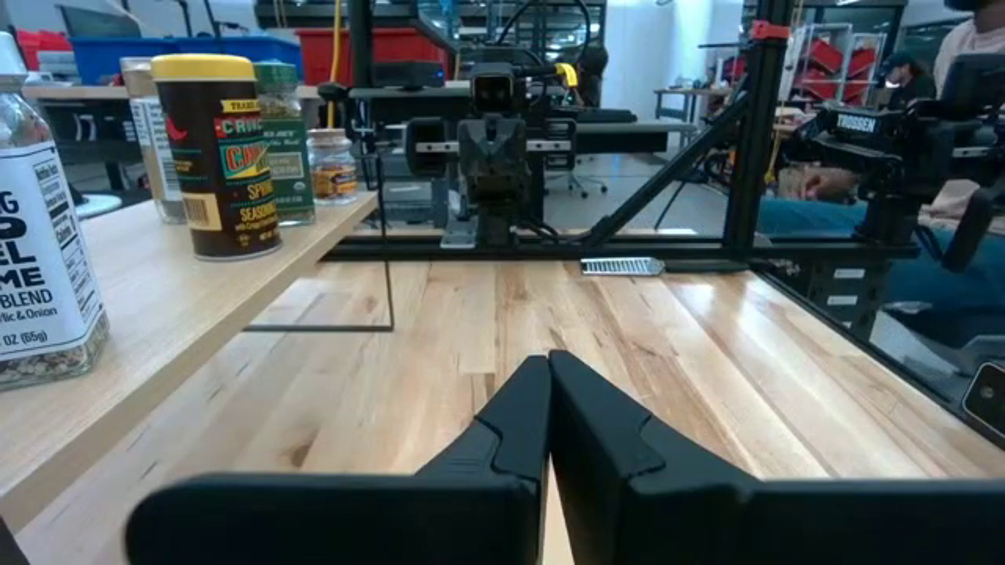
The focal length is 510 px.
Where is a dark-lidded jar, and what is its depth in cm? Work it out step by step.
Pixel: (285, 131)
Edge pixels: (274, 63), (299, 223)
Apparent size = √((299 - 274)² + (223 - 63)²) = 162 px
Actual size ≈ 11.0 cm
Depth = focal length · actual size / apparent size = 510 · 11.0 / 162 = 34.6 cm
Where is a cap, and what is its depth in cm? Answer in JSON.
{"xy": [173, 68], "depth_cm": 26.2}
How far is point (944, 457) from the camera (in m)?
0.354
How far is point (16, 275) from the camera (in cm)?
15.9
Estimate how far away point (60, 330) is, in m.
0.170
